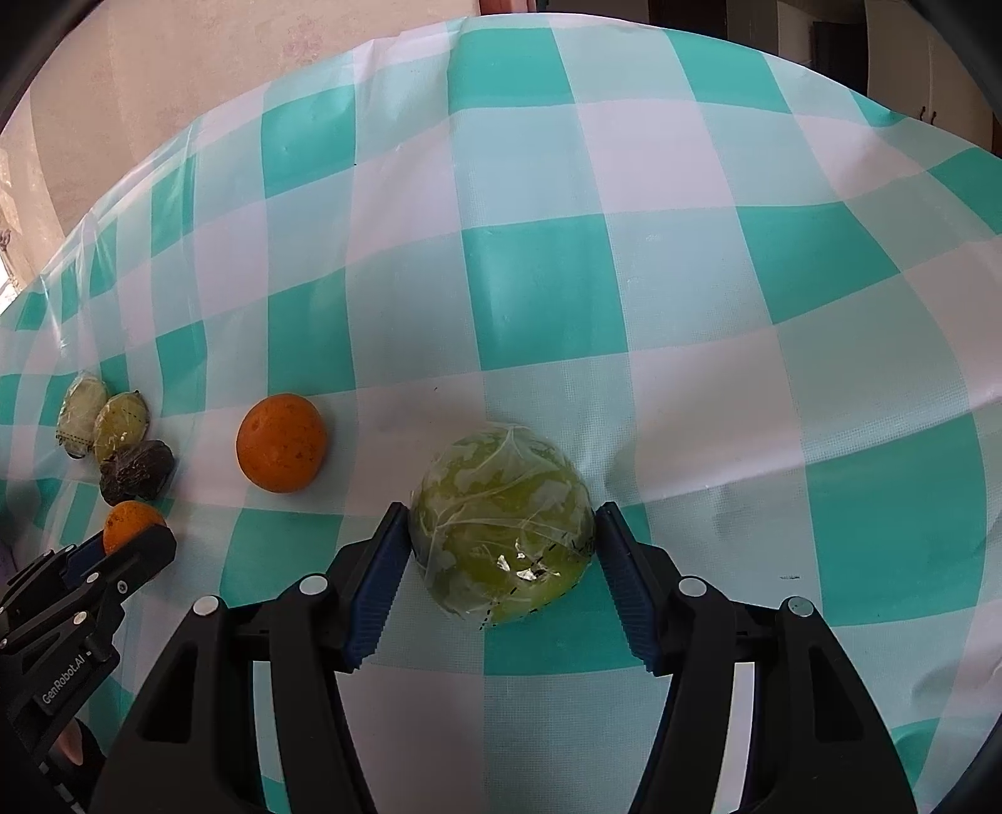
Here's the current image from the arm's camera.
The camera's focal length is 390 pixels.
is the green fruit at (502, 524) thinner than 40 mm across
(Y/N)
N.
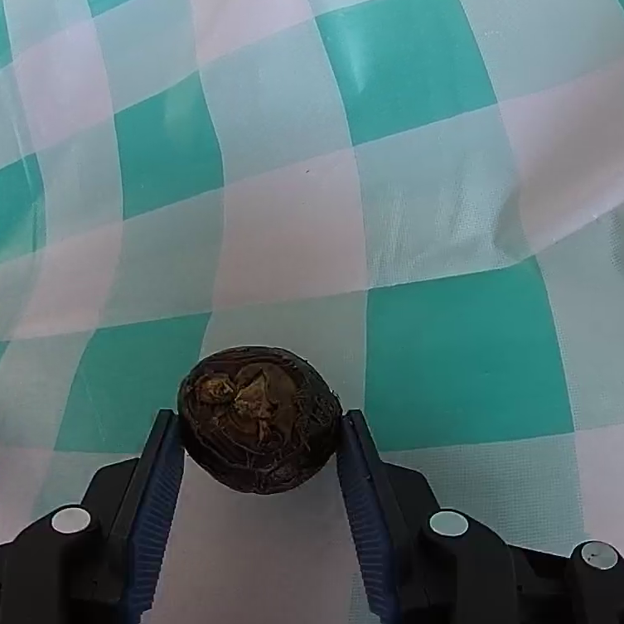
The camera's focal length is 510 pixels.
is the dark brown wrinkled fruit thinner than 90 mm across
(Y/N)
Y.
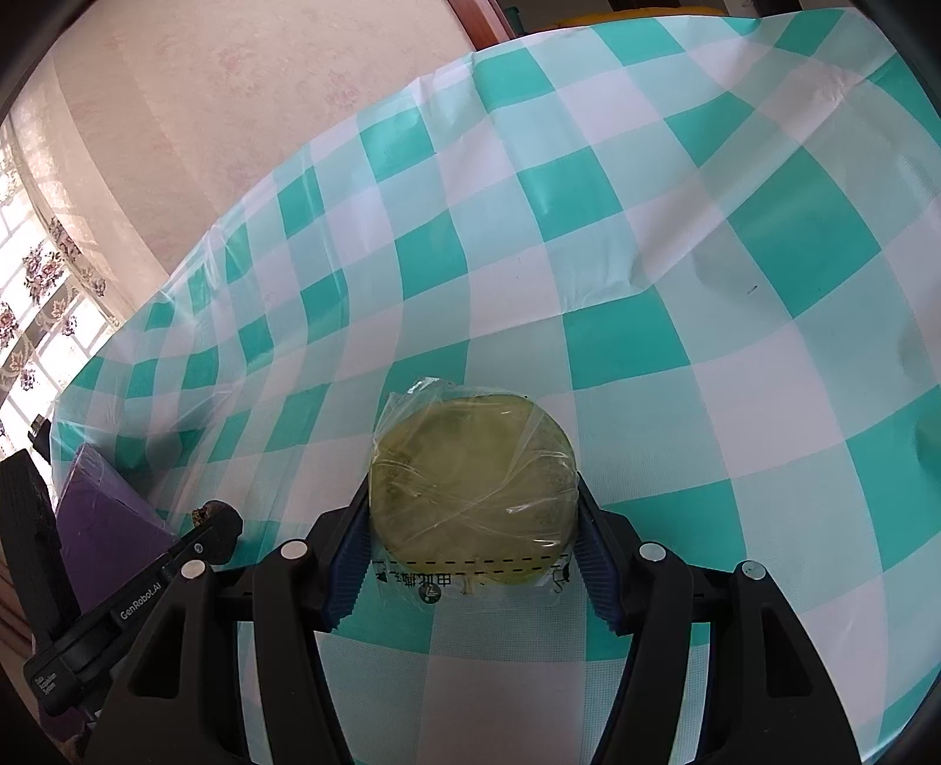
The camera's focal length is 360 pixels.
is the plastic-wrapped green fruit thinner than 29 mm across
(Y/N)
N.
